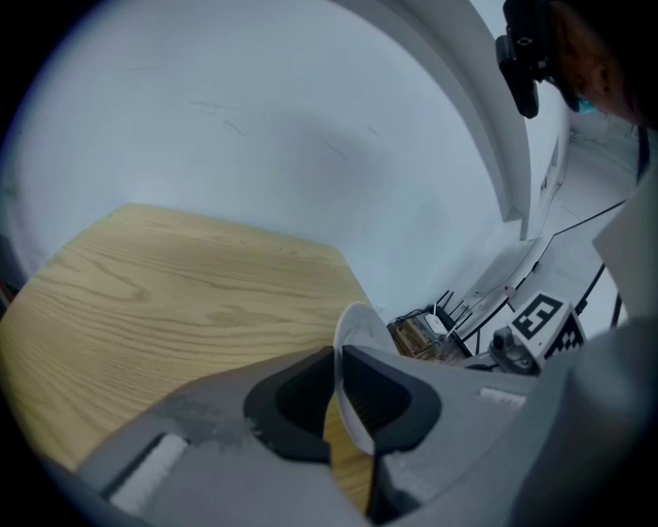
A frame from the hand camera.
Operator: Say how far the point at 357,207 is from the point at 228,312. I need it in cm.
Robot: Roughly 38.1 cm.
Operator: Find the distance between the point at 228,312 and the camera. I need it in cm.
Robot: Roughly 16.1 cm.
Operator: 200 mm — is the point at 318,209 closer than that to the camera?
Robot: No.
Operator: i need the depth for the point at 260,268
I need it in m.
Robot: Roughly 0.246 m.
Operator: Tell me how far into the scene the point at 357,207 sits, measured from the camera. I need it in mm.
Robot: Roughly 408 mm.
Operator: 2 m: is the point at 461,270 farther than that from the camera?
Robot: No.
